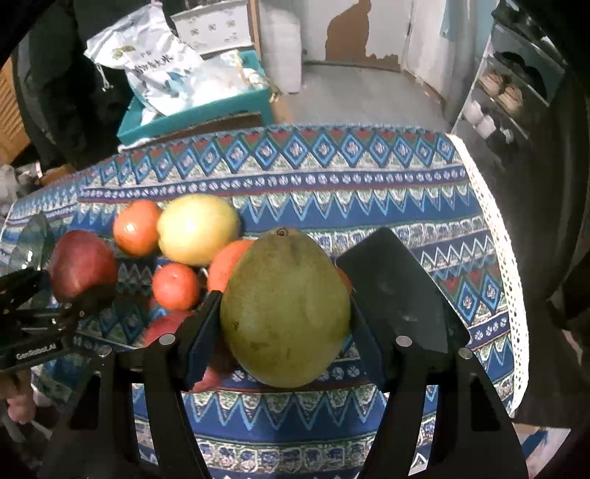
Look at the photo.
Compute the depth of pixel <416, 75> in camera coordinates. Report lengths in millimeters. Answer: 1075 mm
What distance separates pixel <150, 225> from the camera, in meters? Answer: 0.191 m
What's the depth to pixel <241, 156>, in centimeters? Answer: 26.5 cm
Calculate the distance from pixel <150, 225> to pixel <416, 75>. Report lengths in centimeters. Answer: 176.8 cm
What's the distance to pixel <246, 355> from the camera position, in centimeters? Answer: 8.6 cm
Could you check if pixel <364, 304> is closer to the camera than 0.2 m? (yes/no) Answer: yes
